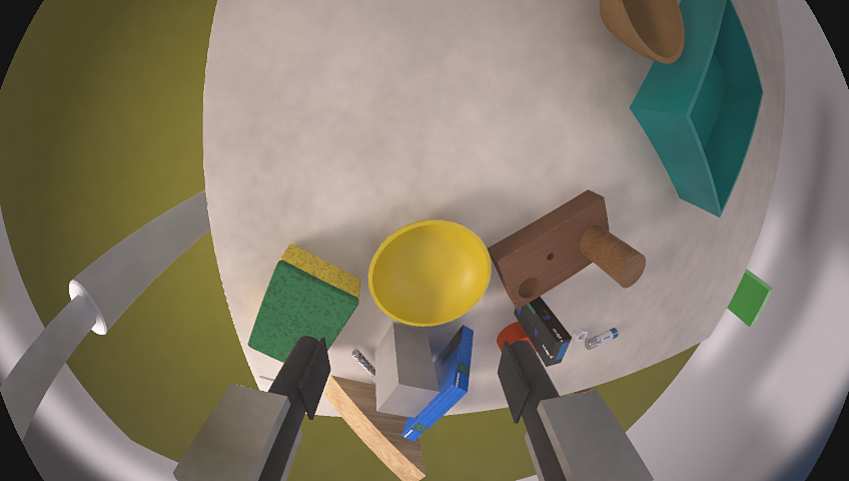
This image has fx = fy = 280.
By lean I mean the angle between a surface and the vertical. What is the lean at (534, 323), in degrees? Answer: 0
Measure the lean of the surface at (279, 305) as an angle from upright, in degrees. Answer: 90
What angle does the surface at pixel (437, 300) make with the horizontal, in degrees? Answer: 43
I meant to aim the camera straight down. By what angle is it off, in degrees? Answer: 26
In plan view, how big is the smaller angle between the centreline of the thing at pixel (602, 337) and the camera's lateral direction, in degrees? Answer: 9
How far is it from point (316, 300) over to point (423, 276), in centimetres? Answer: 9
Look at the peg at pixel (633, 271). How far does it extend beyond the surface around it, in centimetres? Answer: 5
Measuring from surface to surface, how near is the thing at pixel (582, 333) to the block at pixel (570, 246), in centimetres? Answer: 11
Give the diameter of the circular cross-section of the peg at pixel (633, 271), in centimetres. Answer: 3
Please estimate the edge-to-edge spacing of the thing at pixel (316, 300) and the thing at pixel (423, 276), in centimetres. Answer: 1
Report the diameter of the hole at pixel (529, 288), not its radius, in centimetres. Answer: 2
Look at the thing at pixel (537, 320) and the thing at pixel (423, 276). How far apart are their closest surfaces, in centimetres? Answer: 5
